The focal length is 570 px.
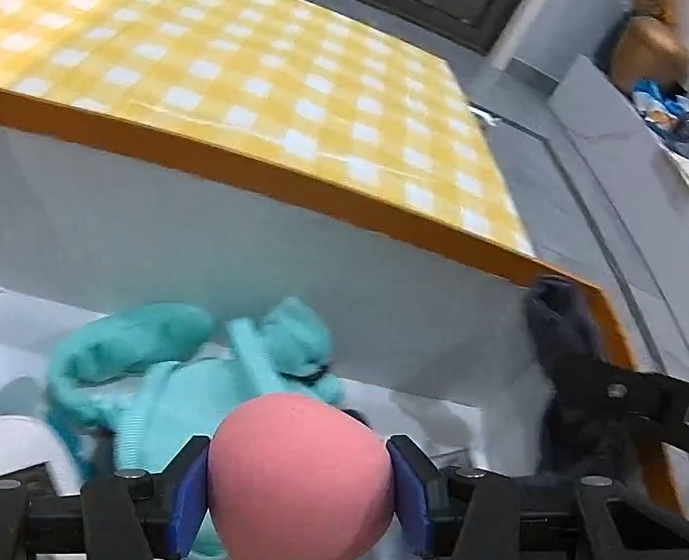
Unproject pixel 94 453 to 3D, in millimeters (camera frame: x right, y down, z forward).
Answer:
(-97, 67, 201)

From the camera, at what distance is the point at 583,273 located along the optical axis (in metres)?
1.449

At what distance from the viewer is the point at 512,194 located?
5.181 ft

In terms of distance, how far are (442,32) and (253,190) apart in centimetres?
258.0

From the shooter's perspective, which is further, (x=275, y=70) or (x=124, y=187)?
(x=275, y=70)

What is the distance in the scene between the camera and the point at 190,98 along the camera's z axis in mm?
448

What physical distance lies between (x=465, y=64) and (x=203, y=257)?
2356 mm

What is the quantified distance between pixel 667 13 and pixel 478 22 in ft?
3.007

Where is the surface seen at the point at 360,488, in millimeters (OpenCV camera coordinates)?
(4, 45, 120)

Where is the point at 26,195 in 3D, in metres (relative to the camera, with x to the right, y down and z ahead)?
(-0.132, -0.037, 0.213)

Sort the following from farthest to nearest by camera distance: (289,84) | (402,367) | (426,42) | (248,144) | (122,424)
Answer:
(426,42)
(289,84)
(248,144)
(402,367)
(122,424)

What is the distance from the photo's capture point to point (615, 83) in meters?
2.079

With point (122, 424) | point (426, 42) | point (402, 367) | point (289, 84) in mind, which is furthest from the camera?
point (426, 42)

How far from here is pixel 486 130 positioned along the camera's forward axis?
184.3cm

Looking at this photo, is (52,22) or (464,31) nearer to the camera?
(52,22)

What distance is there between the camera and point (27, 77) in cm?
38.0

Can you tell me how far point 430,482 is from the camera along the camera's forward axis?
109 mm

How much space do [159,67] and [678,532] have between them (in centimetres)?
49.9

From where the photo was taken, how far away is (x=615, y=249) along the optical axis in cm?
165.7

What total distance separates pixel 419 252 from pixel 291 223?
0.188 ft

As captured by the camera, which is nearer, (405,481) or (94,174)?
(405,481)

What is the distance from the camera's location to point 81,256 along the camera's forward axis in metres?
0.239

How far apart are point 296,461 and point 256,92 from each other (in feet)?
1.430
